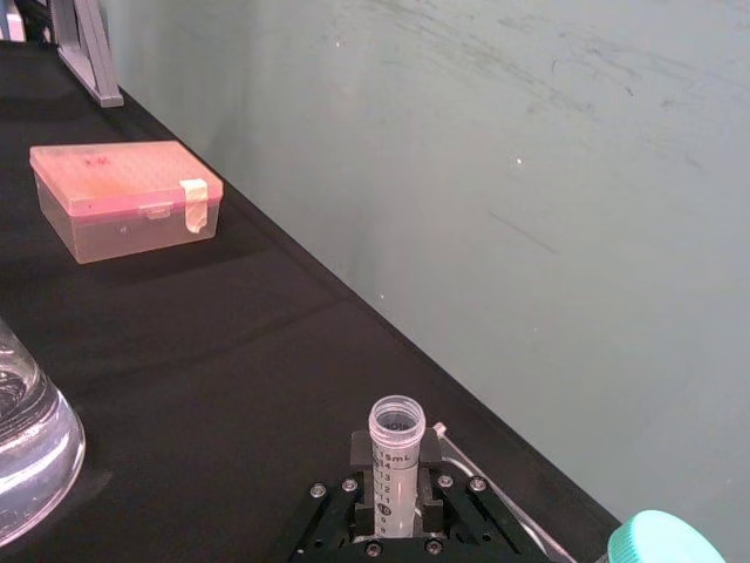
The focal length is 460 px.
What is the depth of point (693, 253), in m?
0.53
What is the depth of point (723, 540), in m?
0.59
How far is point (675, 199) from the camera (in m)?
0.52
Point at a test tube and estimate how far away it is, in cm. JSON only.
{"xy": [396, 416], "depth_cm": 14.9}
